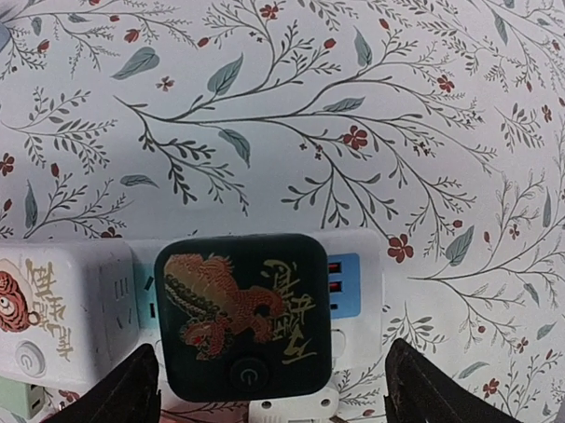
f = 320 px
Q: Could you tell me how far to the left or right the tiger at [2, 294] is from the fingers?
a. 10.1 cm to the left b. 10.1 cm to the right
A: a.
